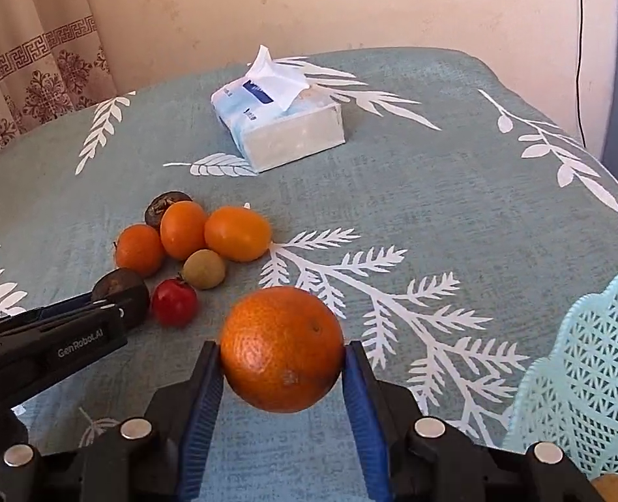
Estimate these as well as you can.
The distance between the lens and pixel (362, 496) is 15 centimetres.
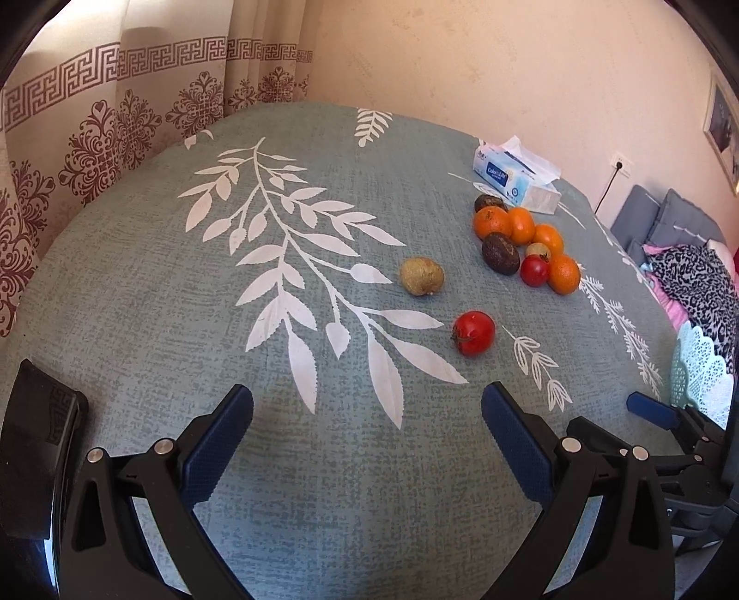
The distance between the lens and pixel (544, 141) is 92 centimetres.
